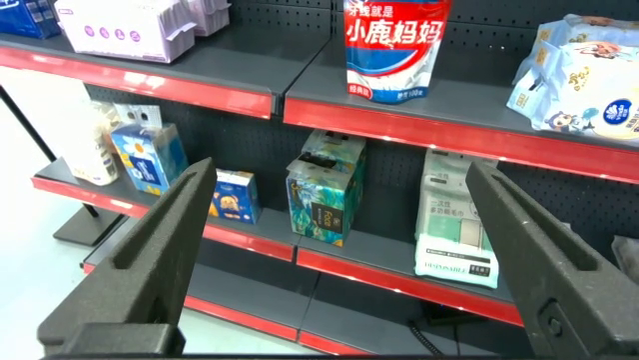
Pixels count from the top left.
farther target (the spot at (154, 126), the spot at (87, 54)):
the spot at (154, 126)
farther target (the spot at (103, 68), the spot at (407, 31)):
the spot at (103, 68)
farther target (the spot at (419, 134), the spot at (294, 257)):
the spot at (294, 257)
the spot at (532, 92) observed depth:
45.5 cm
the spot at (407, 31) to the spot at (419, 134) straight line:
14.5 cm
